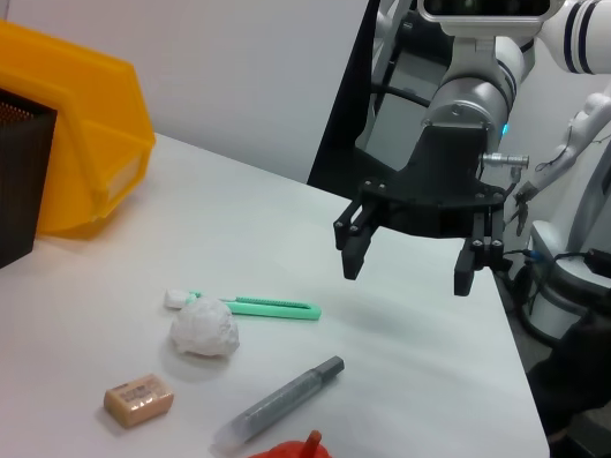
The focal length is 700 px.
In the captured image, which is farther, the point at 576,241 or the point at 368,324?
the point at 576,241

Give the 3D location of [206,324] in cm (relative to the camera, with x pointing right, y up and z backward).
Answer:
(-6.2, -6.0, -44.1)

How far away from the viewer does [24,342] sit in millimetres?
418

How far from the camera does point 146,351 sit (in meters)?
0.447

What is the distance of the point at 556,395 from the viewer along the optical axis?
1.607 m

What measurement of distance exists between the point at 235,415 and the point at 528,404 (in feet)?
0.800

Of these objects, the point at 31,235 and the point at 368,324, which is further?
the point at 368,324

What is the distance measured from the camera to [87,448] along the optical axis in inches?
14.06

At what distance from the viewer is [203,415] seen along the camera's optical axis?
16.01 inches

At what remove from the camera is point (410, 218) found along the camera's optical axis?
0.449 meters

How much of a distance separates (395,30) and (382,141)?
41.6 centimetres

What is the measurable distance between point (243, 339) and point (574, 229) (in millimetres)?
2507

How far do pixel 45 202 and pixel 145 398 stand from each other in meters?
0.203

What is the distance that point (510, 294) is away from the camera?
2824 mm

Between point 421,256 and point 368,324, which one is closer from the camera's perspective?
point 368,324

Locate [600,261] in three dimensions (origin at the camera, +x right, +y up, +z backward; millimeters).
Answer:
(1085, -120, -2615)

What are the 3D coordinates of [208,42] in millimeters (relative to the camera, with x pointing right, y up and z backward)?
(-115, 221, -840)

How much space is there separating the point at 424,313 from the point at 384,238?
15.7 centimetres

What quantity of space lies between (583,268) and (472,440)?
2.307 meters

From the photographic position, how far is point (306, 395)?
1.451 feet

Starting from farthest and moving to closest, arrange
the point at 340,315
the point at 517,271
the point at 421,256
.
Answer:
1. the point at 517,271
2. the point at 421,256
3. the point at 340,315

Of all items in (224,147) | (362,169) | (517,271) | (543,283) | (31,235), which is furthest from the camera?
(517,271)

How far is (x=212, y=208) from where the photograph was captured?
2.272ft
